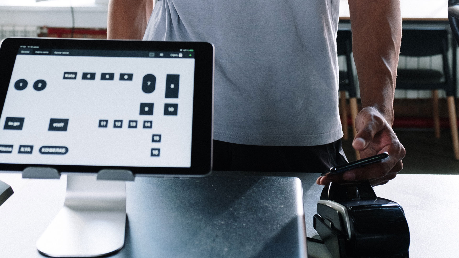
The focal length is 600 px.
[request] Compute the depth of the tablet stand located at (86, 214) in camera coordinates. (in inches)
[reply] 37.9 inches.
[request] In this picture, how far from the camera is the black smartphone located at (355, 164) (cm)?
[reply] 100.8 centimetres.
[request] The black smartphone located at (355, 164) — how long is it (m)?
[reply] 0.119 metres.
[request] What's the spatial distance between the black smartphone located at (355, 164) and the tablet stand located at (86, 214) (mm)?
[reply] 452 millimetres.
